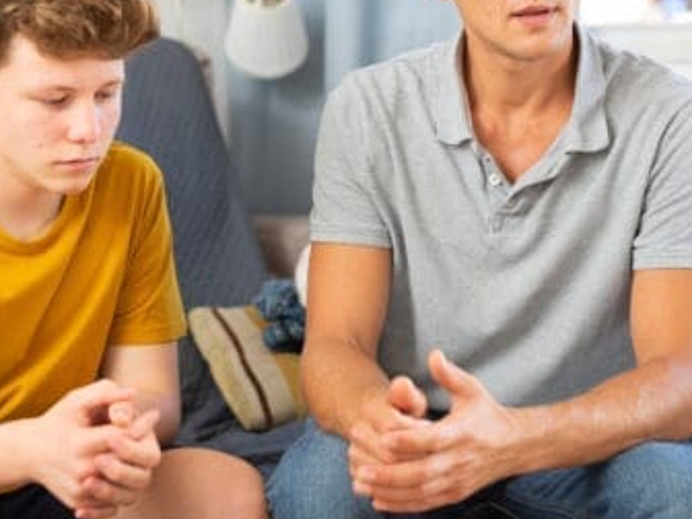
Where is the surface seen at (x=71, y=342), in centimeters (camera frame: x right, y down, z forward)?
(-27, 8, 182)

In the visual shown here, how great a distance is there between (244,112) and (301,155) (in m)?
0.14

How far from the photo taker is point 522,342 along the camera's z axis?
6.57 ft

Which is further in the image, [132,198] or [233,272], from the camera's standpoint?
[233,272]

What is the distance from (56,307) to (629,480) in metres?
0.58

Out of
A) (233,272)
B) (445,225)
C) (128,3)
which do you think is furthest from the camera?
(233,272)

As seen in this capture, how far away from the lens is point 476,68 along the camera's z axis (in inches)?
80.6

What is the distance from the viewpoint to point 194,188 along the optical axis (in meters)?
2.77

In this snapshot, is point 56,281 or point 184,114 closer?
point 56,281

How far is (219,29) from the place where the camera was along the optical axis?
3413 mm

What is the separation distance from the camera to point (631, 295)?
199 cm

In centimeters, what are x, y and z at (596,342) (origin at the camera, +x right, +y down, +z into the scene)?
(27, 9, 200)

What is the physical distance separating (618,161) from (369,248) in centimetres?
28

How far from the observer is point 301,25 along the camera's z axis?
320cm

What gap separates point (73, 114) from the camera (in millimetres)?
1676

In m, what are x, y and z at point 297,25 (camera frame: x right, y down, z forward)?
(-0.08, -0.40, 3.18)

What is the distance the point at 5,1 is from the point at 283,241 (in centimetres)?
132

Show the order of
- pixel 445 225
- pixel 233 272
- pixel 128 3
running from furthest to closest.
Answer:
pixel 233 272
pixel 445 225
pixel 128 3

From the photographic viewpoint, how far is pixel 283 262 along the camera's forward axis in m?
2.97

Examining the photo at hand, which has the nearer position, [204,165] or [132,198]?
[132,198]

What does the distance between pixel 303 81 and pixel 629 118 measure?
1416 mm

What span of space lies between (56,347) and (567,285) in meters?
0.55

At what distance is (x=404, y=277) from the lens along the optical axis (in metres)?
2.04
